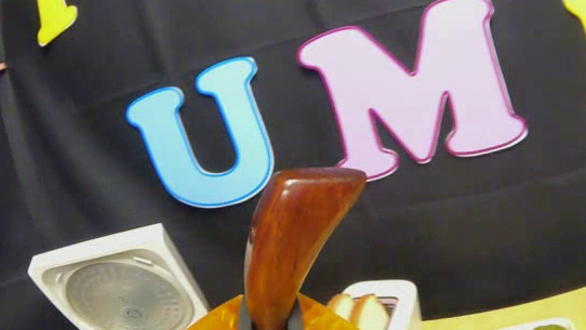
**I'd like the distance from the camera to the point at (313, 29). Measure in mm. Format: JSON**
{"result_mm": 579}

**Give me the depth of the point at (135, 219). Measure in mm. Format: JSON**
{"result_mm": 789}

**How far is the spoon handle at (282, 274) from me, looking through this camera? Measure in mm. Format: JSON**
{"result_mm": 112}

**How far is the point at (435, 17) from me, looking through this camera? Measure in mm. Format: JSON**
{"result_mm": 508}

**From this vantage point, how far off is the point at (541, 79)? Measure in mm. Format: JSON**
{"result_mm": 479}

